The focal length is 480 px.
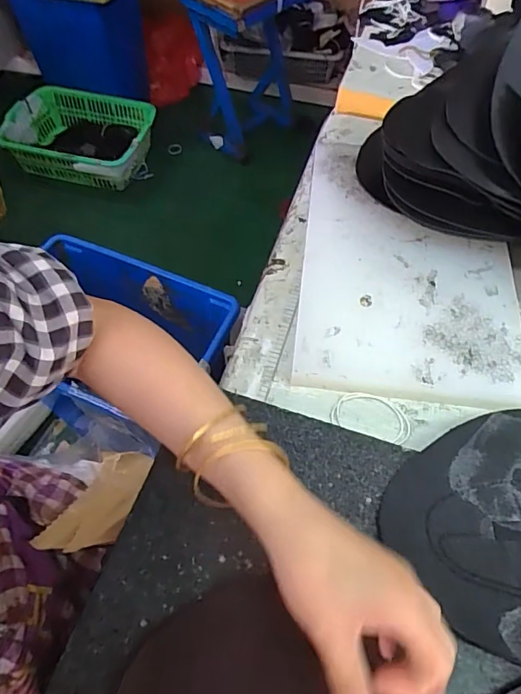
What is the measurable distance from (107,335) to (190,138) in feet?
4.664

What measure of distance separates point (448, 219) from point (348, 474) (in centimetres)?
24.8

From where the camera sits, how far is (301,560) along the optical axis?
25.7 centimetres

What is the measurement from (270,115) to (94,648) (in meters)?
1.735

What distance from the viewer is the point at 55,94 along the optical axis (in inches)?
59.05

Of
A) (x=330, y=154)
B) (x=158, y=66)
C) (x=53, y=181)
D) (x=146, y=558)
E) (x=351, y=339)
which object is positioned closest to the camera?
(x=146, y=558)

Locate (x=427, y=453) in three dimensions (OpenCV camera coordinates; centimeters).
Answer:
(12.8, 8.1, 37.1)

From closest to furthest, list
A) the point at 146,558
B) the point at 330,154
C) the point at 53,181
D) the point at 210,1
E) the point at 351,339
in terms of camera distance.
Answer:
the point at 146,558 → the point at 351,339 → the point at 330,154 → the point at 210,1 → the point at 53,181

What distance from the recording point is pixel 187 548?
0.335 metres

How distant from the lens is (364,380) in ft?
1.319

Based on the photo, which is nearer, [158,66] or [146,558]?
[146,558]

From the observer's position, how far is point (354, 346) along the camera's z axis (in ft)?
1.354

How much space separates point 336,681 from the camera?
245 mm

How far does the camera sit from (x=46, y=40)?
4.728 ft

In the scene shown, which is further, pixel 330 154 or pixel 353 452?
pixel 330 154

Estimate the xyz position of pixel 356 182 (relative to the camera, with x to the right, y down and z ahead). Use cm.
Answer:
(10.2, -17.5, 50.9)

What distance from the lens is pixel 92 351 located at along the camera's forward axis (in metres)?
0.336

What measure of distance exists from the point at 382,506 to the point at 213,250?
1.340 meters

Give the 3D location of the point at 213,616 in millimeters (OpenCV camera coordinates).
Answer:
(-30, 174, 314)

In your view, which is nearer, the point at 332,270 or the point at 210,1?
the point at 332,270

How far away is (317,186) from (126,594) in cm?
41.8

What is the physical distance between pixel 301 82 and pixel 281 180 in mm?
370

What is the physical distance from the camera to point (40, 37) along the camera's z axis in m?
1.433
